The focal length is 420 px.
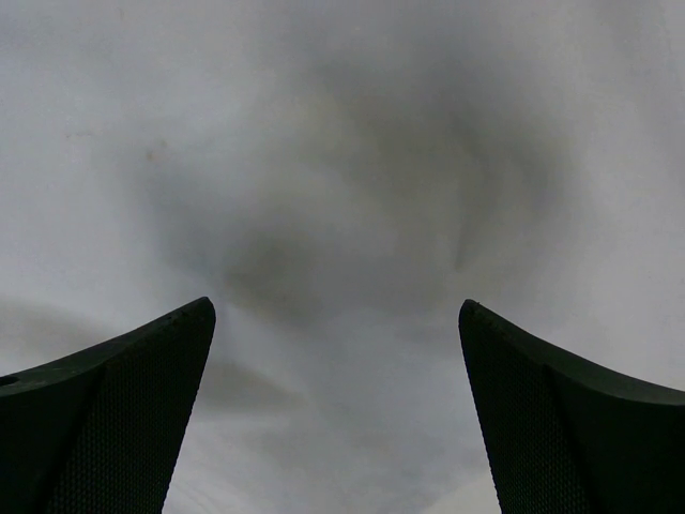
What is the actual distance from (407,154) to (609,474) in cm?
9.5

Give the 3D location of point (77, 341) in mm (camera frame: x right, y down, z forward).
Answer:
(-107, 34, 161)

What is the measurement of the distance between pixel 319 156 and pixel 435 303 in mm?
75

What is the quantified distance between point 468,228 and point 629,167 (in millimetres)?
57

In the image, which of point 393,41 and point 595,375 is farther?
point 393,41

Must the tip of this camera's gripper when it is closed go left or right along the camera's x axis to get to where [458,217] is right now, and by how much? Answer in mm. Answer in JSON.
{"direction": "right", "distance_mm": 42}

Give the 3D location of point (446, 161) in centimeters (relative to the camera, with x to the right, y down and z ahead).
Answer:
(3.0, -2.9, 13.2)

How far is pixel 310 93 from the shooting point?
11.7cm

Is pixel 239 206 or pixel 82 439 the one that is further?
pixel 239 206

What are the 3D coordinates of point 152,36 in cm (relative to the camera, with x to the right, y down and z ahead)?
(-5.1, -5.6, 10.6)

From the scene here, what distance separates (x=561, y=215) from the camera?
0.148 meters

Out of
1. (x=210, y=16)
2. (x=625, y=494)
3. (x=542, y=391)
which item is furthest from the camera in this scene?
(x=210, y=16)

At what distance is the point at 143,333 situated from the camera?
108mm

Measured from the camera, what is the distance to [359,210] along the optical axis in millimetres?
139

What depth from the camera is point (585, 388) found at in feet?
0.238

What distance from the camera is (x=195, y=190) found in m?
0.130

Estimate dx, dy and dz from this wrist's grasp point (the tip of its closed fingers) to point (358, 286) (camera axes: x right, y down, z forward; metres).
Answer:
(0.008, -0.007, 0.008)

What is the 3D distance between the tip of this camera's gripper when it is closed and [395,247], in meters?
0.030

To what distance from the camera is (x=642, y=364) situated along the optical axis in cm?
19.9

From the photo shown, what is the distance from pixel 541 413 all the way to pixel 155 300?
0.428 ft

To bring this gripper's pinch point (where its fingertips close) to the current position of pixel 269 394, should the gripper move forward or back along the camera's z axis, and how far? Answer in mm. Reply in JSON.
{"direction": "forward", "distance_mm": 38}

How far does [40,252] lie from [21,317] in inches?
1.32

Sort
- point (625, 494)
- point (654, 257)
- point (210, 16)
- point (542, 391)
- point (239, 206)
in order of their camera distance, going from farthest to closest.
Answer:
point (654, 257)
point (239, 206)
point (210, 16)
point (542, 391)
point (625, 494)

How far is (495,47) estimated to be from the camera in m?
0.115

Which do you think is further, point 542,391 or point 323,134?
point 323,134

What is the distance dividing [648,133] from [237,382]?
0.588 ft

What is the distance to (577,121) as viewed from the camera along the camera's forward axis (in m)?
0.129
